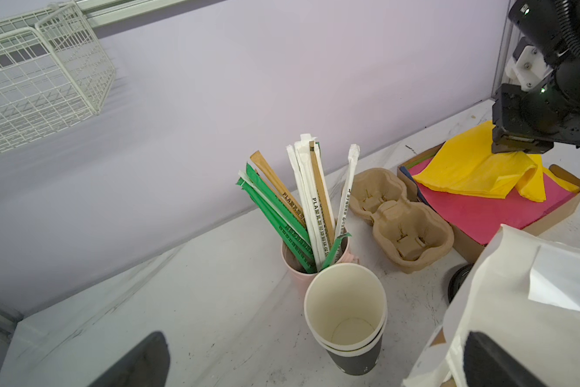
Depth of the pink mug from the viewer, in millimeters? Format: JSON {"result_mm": 368}
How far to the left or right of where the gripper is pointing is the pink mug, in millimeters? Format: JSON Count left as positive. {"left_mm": 26}
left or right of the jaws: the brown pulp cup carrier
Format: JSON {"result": "right"}
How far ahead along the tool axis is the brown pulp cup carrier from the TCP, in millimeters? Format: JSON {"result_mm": 340}
